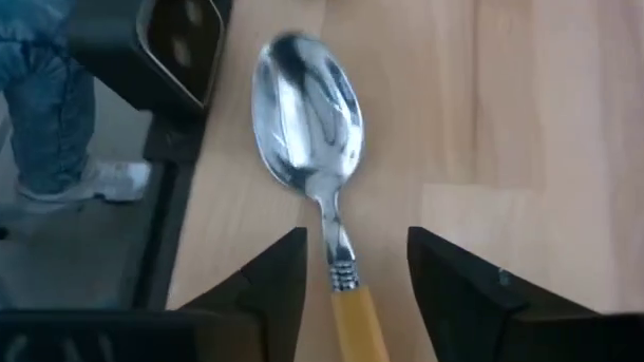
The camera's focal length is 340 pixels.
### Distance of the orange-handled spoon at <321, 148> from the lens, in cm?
Roughly 13.0 cm from the viewpoint.

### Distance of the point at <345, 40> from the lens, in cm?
Roughly 15.4 cm from the viewpoint.

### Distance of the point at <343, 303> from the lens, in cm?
Roughly 11.4 cm from the viewpoint.

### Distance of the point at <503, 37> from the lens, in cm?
Roughly 14.8 cm from the viewpoint.

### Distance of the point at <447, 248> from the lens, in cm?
Roughly 8.7 cm from the viewpoint.

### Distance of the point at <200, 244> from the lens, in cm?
Roughly 13.6 cm from the viewpoint.

